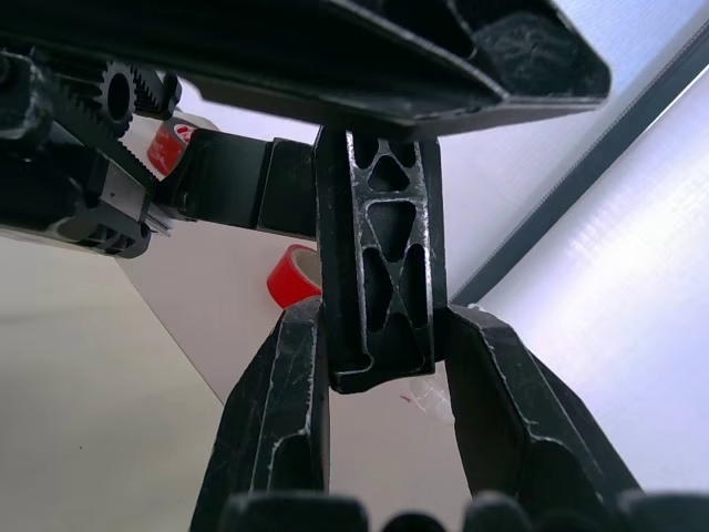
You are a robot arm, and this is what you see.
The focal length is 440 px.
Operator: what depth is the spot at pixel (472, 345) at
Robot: Approximately 78 mm.
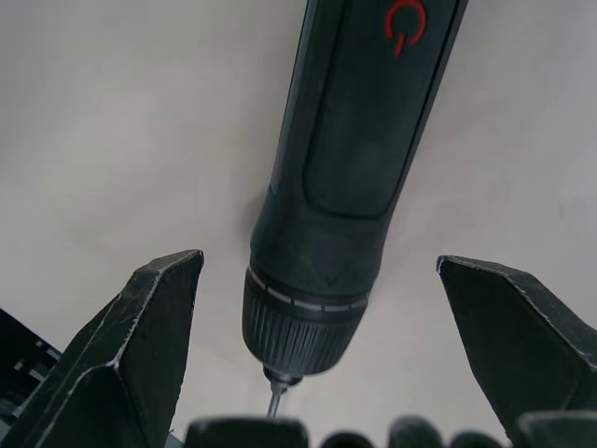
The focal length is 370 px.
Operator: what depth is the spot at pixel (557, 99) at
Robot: Approximately 103 mm.
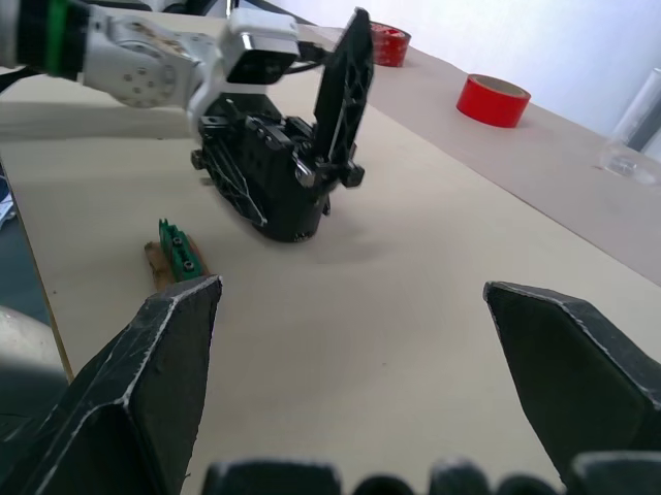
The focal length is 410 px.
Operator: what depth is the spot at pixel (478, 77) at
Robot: Approximately 593 mm.
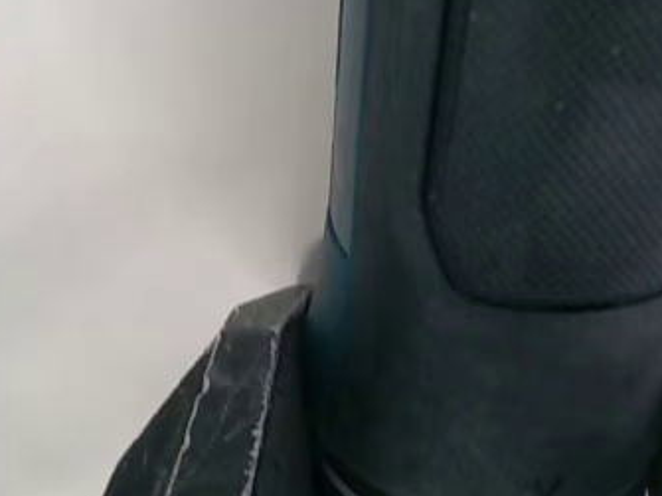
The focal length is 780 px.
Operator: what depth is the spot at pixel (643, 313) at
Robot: Approximately 65 mm.
